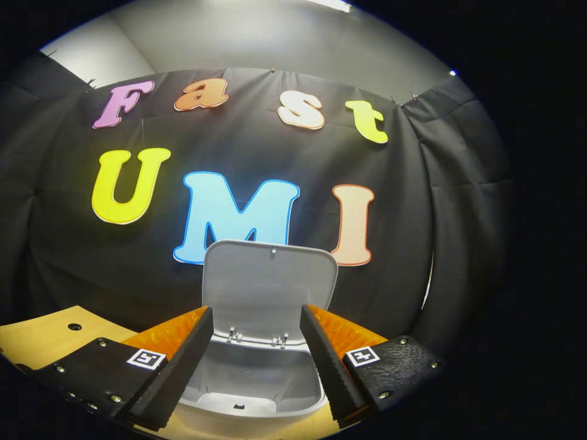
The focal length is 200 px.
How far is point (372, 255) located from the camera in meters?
0.616

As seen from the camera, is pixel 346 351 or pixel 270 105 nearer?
pixel 346 351

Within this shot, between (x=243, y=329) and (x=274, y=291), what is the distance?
0.100 m

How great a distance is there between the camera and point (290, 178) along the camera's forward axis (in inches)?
23.31

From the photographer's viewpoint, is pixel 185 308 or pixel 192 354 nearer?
pixel 192 354

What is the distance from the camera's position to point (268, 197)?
0.562 meters

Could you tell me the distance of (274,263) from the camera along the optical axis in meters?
0.262

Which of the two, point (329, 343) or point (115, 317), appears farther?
point (115, 317)

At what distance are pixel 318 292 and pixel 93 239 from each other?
2.332ft

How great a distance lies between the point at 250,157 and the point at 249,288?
18.41 inches

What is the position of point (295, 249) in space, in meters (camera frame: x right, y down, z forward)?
(0.004, 0.045, 0.266)

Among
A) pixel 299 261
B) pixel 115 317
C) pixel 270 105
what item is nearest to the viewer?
pixel 299 261

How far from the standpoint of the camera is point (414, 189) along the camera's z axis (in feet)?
2.242

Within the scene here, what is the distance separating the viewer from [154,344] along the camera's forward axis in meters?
0.058

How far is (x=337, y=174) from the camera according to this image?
0.631 m

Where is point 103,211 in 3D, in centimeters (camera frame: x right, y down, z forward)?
(-59.3, -3.8, 39.2)

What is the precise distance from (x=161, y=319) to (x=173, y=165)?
57.2cm

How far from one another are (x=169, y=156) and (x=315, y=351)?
2.186 feet

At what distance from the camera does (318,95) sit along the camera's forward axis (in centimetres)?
70.5

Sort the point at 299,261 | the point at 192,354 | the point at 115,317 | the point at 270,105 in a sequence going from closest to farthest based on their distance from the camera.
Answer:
the point at 192,354 < the point at 299,261 < the point at 115,317 < the point at 270,105

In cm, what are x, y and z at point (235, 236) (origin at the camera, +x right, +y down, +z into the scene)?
(-16.0, 5.1, 51.9)

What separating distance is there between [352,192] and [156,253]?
66.0 centimetres

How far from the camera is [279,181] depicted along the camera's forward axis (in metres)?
0.579
